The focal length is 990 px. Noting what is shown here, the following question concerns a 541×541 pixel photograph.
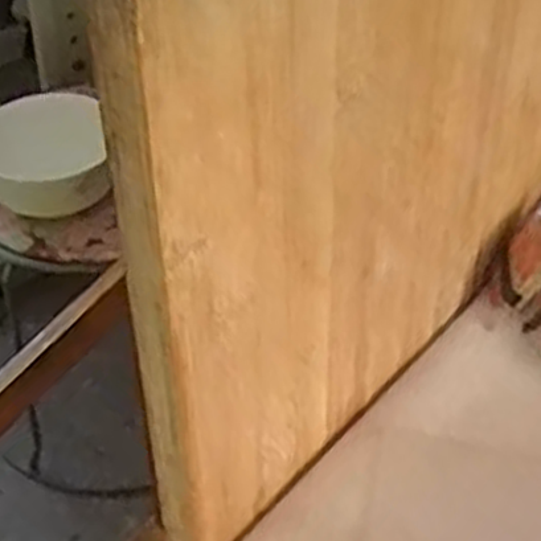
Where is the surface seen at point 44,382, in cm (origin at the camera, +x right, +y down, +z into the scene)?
(-16.6, 8.2, 73.4)

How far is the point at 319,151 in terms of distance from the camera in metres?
0.344

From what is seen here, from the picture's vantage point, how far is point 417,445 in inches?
17.90

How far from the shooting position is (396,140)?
0.386 m

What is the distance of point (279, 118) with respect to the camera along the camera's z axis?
313 millimetres

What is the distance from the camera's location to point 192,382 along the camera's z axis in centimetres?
34.6

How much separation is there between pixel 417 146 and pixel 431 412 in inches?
5.25

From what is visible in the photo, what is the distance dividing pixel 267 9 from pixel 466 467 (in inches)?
9.67

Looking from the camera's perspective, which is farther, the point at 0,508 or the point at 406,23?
the point at 0,508

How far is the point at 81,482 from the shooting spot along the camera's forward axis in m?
1.010

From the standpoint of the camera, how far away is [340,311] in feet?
1.372

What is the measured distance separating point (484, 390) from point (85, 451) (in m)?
0.615

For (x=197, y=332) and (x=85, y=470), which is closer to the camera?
(x=197, y=332)

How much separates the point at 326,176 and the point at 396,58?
50mm

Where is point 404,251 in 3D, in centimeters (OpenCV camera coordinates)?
(5.9, -0.9, 44.1)

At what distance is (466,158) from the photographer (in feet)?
1.478

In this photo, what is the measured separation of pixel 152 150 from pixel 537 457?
26.4cm

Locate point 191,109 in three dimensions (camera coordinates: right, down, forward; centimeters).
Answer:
(-2.2, -4.5, 27.4)

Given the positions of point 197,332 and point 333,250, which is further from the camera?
point 333,250

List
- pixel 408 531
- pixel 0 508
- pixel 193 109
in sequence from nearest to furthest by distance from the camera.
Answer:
pixel 193 109
pixel 408 531
pixel 0 508

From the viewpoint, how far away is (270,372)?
1.281 feet

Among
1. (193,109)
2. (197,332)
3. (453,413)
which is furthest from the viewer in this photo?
(453,413)

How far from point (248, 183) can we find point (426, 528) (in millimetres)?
186
